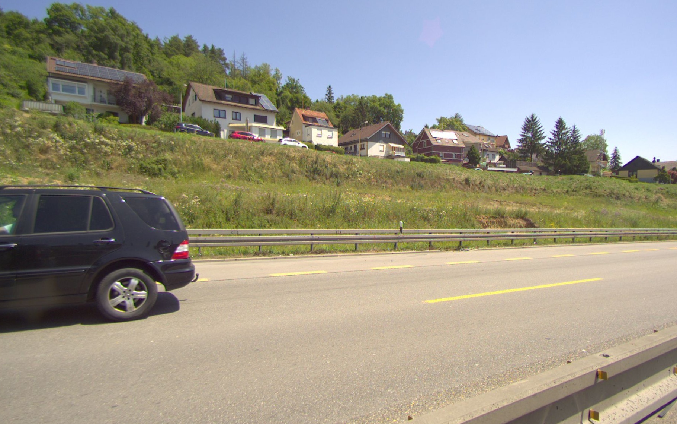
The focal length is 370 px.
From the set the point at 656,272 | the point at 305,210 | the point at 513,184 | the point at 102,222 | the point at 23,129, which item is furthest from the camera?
the point at 513,184

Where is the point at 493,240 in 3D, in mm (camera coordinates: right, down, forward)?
(8123, 1457, 19110)

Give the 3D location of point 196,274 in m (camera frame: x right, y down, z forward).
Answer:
(-2.18, 0.93, 5.66)

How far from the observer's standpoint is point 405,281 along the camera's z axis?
320 inches

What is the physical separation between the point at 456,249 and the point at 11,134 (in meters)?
29.5

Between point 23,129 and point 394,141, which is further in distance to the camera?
point 394,141

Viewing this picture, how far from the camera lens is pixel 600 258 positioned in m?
13.5

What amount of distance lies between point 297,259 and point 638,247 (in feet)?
59.2

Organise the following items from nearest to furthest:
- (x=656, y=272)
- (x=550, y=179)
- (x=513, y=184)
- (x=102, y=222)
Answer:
(x=102, y=222) < (x=656, y=272) < (x=513, y=184) < (x=550, y=179)

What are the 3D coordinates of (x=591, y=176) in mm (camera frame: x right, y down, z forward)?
(50466, -6840, 72229)

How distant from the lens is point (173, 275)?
17.9ft

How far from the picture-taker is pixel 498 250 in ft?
51.4

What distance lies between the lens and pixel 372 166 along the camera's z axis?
48407 mm

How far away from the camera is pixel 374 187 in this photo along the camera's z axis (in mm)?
43186

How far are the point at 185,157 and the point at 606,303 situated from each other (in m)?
31.9

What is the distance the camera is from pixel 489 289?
24.2 ft

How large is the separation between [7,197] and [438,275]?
825 centimetres

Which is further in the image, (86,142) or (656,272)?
(86,142)

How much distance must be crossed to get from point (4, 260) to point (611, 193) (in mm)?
84322

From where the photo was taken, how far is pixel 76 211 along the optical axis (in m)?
2.16

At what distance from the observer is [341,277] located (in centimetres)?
852

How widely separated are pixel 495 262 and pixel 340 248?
5.61 m

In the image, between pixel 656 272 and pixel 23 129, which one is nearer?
pixel 656 272
